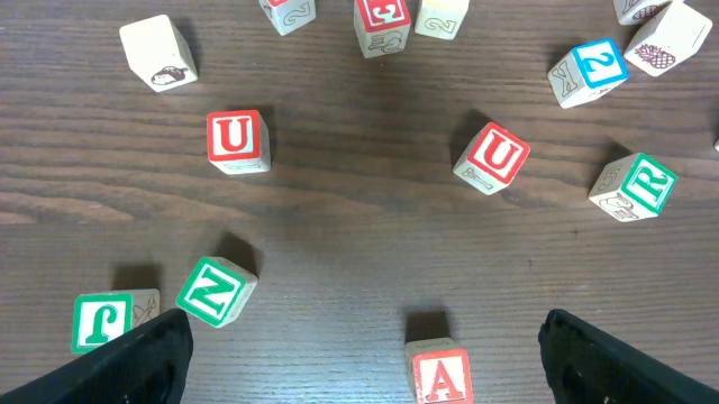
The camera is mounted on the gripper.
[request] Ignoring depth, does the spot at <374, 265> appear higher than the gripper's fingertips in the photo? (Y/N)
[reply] Y
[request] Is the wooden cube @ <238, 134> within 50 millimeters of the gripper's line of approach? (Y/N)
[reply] N
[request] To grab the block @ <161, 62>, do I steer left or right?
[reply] left
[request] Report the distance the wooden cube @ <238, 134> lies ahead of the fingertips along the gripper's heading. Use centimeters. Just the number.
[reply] 13.6
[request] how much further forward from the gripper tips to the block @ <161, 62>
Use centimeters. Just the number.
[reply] 16.3
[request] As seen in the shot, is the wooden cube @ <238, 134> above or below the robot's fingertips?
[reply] above
